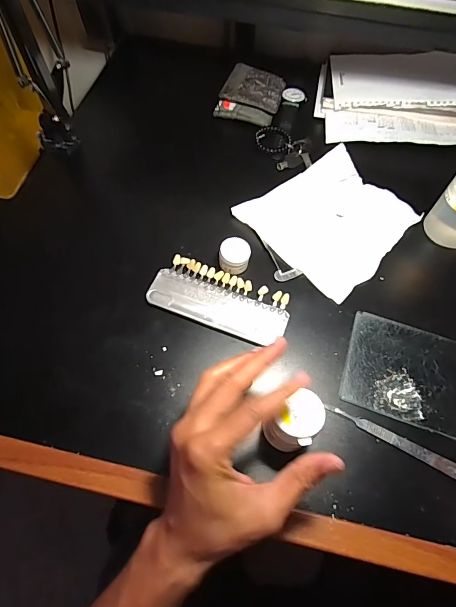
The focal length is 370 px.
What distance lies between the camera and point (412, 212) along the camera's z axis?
0.459 meters

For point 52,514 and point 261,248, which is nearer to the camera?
point 261,248

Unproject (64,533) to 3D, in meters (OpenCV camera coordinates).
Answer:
(-0.456, 0.641, 1.032)

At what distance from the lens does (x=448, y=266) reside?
1.466 feet

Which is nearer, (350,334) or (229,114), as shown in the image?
(350,334)

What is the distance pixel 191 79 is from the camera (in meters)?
0.695

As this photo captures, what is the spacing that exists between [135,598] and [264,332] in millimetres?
237

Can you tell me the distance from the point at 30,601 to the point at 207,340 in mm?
1044

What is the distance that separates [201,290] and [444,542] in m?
0.309

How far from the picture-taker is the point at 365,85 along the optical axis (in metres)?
0.600

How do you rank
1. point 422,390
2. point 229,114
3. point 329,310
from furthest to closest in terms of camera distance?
point 229,114
point 329,310
point 422,390

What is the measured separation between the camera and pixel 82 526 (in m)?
1.051

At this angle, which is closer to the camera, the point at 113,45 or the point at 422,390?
the point at 422,390

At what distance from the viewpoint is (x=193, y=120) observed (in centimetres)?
74.1

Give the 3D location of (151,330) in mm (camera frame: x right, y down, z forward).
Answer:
(-79, 28, 380)

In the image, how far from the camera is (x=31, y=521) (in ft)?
3.348

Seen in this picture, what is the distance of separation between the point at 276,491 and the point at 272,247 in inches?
10.61

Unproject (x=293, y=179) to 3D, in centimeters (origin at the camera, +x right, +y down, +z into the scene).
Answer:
(8.8, -16.6, 48.9)

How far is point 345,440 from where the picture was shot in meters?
0.336

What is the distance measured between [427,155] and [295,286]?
0.927 feet

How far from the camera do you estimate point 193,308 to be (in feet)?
1.275

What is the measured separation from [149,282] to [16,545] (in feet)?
3.319

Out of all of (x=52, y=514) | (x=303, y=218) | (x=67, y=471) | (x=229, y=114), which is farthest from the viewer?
(x=52, y=514)
